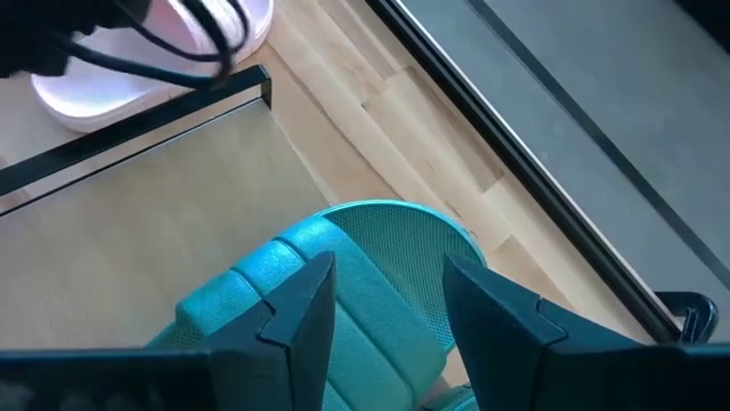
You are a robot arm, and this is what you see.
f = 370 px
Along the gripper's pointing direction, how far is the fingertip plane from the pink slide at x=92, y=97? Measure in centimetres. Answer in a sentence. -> The along-axis distance from the fingertips to the pink slide at x=92, y=97 works out to 26.2 cm.
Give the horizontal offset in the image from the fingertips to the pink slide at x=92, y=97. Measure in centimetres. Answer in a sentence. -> The lateral offset of the pink slide at x=92, y=97 from the gripper fingertips is 26.5 cm to the left.
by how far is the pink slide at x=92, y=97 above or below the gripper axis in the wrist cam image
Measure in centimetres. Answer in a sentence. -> The TCP, moving up or down in the tool frame to center on the pink slide at x=92, y=97, needs to go 3.0 cm up.
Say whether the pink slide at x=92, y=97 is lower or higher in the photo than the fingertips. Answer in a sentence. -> The pink slide at x=92, y=97 is higher in the photo.
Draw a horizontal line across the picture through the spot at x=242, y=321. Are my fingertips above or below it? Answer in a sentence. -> The fingertips appear above the spot at x=242, y=321 in the picture.
